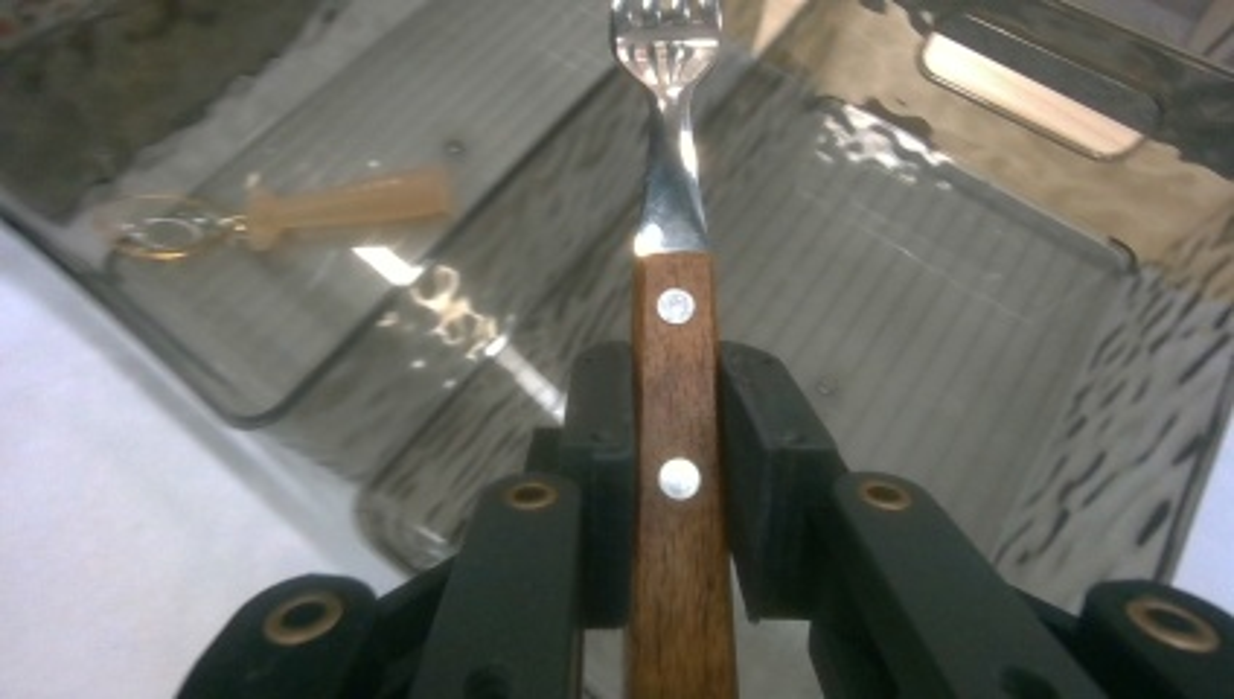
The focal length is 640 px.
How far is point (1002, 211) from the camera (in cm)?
26.5
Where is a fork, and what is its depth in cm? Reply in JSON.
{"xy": [665, 30], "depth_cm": 10.7}
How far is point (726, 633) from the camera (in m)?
0.074
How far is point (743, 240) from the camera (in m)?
0.258
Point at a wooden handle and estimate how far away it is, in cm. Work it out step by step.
Pixel: (405, 196)
Edge pixels: (245, 221), (450, 196)
Apparent span = sqrt((450 - 245)^2 + (221 - 196)^2) = 207 px
Physical span: about 8.0 cm
Distance = focal length * physical span / apparent span = 640 * 8.0 / 207 = 24.7 cm
